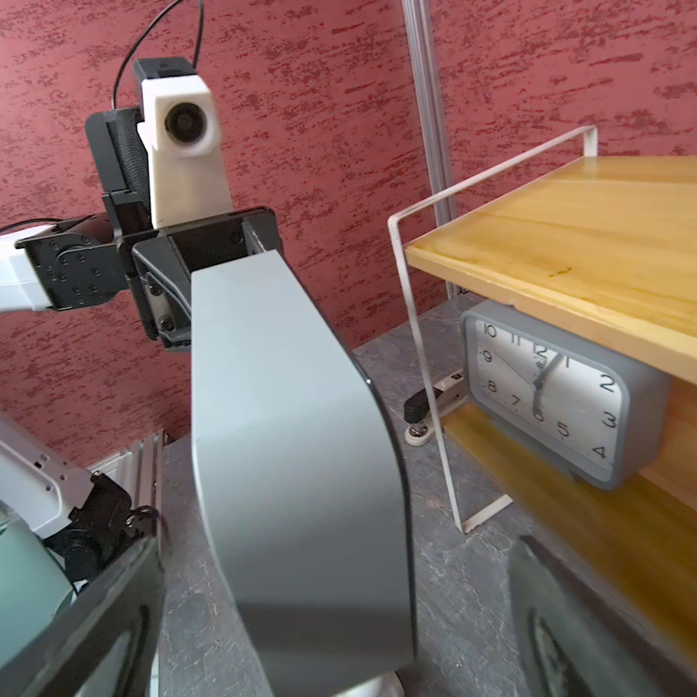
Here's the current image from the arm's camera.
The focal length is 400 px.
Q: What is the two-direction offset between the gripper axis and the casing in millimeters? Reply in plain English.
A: Roughly 7 millimetres to the left and 32 millimetres up.
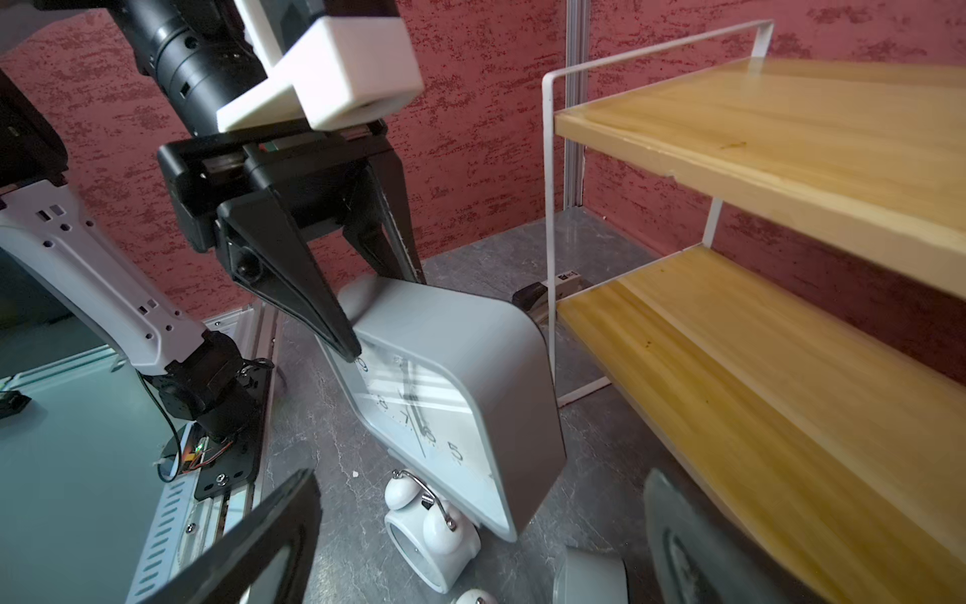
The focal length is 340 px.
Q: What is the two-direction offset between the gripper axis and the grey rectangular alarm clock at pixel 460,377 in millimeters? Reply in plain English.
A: Roughly 7 millimetres to the left and 14 millimetres up.
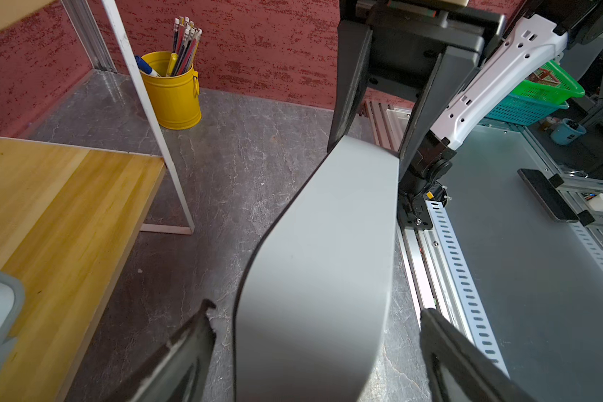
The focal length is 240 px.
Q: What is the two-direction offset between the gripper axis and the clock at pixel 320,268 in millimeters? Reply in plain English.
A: Roughly 1 millimetre to the right and 36 millimetres up.
